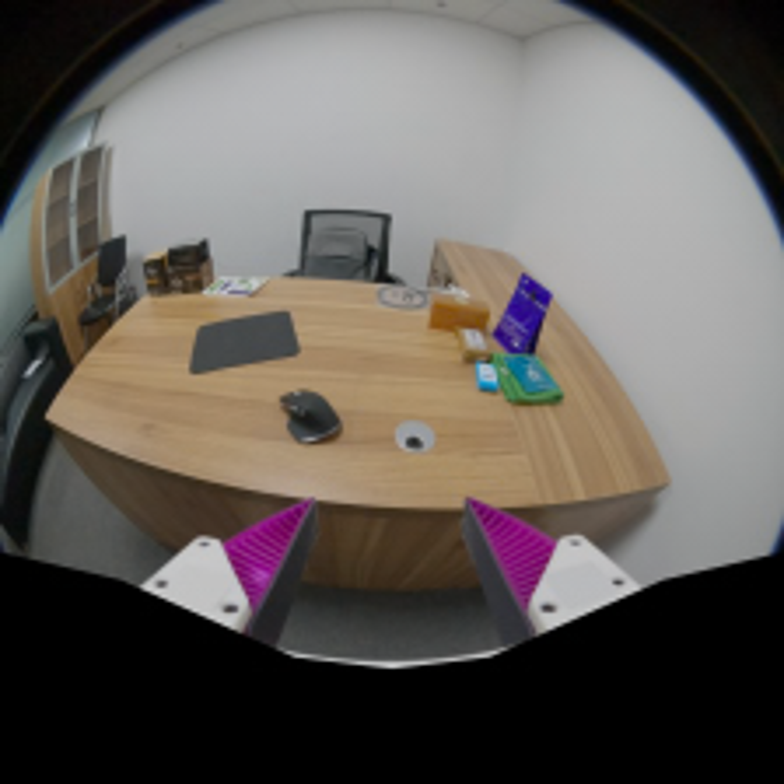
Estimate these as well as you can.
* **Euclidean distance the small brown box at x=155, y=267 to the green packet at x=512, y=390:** 1.126 metres
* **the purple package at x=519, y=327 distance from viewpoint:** 0.721 metres
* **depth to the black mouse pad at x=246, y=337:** 0.662 metres
